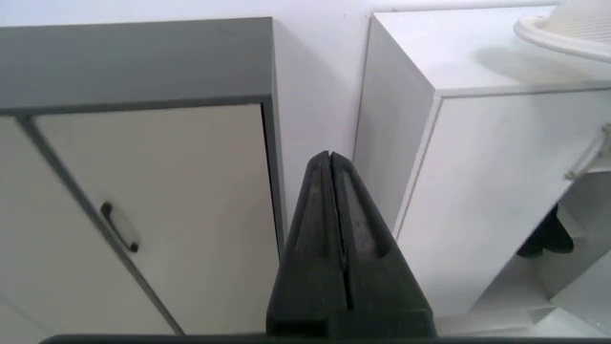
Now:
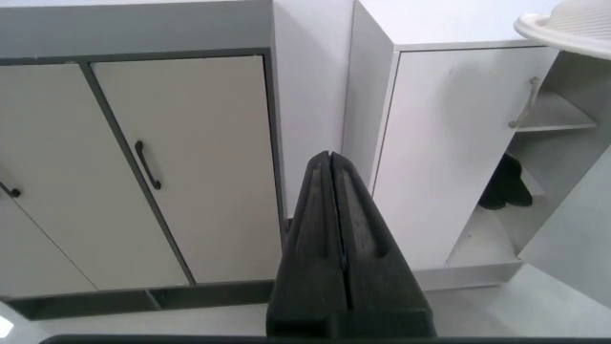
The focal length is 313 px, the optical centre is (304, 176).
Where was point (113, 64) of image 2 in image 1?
[62, 116]
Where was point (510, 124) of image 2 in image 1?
[567, 175]
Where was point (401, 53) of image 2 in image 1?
[443, 98]
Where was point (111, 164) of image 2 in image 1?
[73, 227]
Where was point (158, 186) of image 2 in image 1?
[134, 249]
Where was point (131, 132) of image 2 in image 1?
[95, 192]
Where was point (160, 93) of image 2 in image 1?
[129, 148]
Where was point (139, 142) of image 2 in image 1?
[107, 204]
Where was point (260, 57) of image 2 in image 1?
[258, 106]
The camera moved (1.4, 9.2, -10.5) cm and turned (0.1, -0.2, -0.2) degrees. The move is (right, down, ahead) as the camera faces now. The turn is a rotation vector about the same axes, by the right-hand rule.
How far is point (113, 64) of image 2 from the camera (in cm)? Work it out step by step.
Same point in image 1: (62, 116)
Lens distortion: small
Without the rotation = (62, 116) rotated by (-0.1, 0.2, 0.2) degrees = (64, 116)
Shift in y = 116 - 64 = 52 px
Pixels from centre = 116 - 176 = -60 px
Depth = (focal length * move down - pixels from centre * move ahead) / shift = (313 * 9.2 - (-60) * (-10.5)) / 52 = (2879.6 - 630) / 52 = 2249.6 / 52 = 43.3 cm
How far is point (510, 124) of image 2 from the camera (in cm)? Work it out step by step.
Same point in image 1: (567, 175)
Lens distortion: small
Without the rotation = (567, 175) rotated by (-0.1, 0.2, 0.2) degrees = (569, 176)
Shift in x = 569 - 510 = 59 px
Pixels from centre = 569 - 304 = 265 px
Depth = (focal length * move right - pixels from centre * move ahead) / shift = (313 * 1.4 - 265 * (-10.5)) / 59 = (438.2 - (-2782.5)) / 59 = 3220.7 / 59 = 54.6 cm
